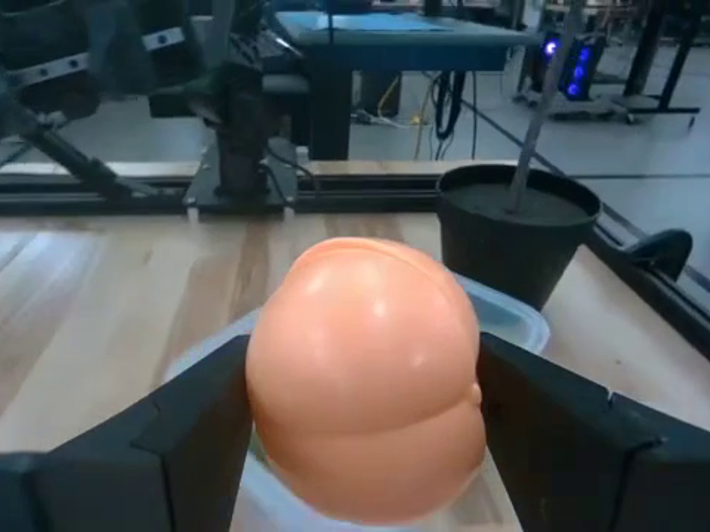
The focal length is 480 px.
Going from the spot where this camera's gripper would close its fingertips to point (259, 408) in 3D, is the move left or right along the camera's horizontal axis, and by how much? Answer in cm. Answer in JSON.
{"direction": "left", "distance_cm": 1.9}

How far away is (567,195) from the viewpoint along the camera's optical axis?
1.311 feet

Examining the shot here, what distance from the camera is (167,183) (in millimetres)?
560

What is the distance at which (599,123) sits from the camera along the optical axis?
405.1cm

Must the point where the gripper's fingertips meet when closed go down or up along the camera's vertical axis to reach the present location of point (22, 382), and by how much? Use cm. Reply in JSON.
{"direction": "down", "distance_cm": 6.0}

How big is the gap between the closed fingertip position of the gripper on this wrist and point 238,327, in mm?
145

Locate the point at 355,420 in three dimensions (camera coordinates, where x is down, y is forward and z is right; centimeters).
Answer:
(2.6, 8.3, 0.0)

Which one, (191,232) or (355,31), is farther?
(355,31)

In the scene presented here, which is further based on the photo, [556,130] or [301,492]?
[556,130]

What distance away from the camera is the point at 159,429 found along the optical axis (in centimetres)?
6.2

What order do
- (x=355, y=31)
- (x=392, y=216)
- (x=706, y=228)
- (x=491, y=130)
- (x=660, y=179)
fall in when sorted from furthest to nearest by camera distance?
(x=491, y=130) → (x=660, y=179) → (x=706, y=228) → (x=355, y=31) → (x=392, y=216)

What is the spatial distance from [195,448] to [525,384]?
0.177 feet

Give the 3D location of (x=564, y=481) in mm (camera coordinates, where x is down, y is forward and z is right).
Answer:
(32, 74, 31)

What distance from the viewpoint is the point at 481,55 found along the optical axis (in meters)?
0.920

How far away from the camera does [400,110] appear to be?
3821mm

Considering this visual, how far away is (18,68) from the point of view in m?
0.286

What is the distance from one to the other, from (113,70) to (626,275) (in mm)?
453

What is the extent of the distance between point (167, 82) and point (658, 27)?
16.174ft

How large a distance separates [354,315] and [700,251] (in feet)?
8.843

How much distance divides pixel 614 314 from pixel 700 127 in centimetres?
454.0

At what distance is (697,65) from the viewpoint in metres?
4.966

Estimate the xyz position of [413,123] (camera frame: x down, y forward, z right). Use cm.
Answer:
(-106.3, 364.8, 42.6)

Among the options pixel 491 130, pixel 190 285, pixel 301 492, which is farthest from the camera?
pixel 491 130

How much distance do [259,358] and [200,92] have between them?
42.5cm

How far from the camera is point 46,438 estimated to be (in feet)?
0.897

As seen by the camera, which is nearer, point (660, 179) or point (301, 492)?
point (301, 492)

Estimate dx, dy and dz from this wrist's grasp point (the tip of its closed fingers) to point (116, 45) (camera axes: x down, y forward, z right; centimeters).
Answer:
(-15.6, 17.6, -14.9)
